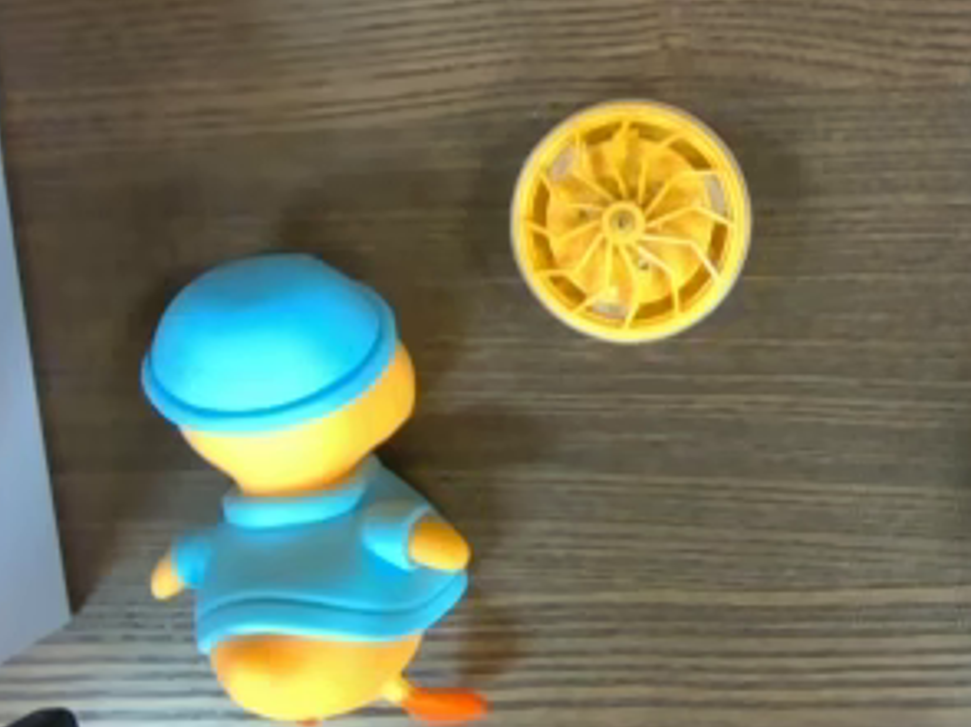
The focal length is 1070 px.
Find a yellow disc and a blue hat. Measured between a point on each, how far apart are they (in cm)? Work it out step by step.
Yellow disc: at (627, 192), depth ≈ 22.8 cm
Blue hat: at (278, 333), depth ≈ 21.7 cm
Difference across the image ≈ 7.7 cm
Depth difference = 22.8 - 21.7 = 1.1 cm
Distance = √(difference across the image² + depth difference²) = √(7.7² + 1.1²) = 7.8 cm
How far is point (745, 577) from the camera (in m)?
0.262
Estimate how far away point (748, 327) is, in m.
0.254
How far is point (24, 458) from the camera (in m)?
0.265
